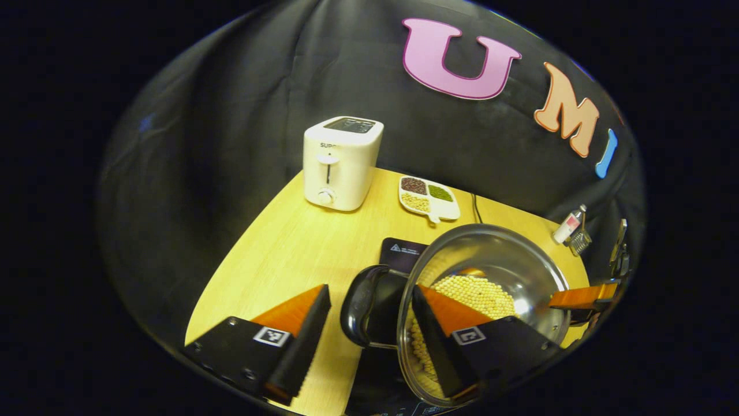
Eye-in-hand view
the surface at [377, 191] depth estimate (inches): 16.3
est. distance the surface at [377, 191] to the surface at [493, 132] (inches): 14.5
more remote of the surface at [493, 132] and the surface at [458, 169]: surface at [458, 169]
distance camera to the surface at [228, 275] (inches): 7.3
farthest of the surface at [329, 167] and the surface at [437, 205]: surface at [437, 205]
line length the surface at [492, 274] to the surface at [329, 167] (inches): 11.8
